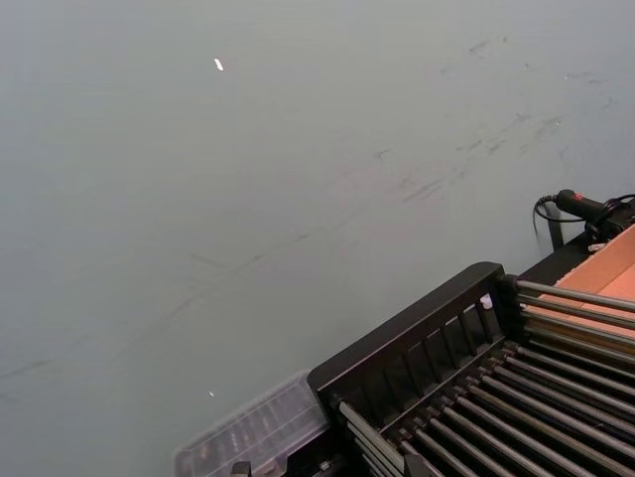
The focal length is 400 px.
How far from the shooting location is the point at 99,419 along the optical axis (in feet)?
1.432

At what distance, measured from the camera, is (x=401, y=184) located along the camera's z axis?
0.480 metres

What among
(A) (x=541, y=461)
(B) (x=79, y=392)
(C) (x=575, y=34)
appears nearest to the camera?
(A) (x=541, y=461)

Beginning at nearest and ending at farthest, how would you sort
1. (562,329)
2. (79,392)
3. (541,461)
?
(541,461)
(562,329)
(79,392)

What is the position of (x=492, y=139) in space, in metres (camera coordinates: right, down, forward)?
(0.225, -0.130, 0.514)

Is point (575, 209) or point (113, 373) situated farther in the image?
point (575, 209)

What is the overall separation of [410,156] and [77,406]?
18.51 inches

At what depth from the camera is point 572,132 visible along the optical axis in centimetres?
57.4

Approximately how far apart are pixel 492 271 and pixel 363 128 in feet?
0.667

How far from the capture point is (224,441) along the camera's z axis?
0.442 metres

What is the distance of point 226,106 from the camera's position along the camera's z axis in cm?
37.8

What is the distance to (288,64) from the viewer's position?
38.0cm

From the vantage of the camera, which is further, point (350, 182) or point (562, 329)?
point (350, 182)

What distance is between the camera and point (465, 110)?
19.12 inches

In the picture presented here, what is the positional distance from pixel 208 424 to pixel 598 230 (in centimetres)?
55.4

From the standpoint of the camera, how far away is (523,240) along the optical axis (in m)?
0.589

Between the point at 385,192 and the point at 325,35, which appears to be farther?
the point at 385,192

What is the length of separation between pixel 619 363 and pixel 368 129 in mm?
316

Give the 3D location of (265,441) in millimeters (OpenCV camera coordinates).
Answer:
(-57, 207, 399)

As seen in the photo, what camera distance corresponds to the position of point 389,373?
38.8 centimetres

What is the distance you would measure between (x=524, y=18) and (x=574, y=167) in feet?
0.809

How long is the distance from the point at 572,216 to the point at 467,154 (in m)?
0.217

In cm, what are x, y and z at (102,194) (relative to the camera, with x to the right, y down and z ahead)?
(-20.8, -4.2, 37.2)
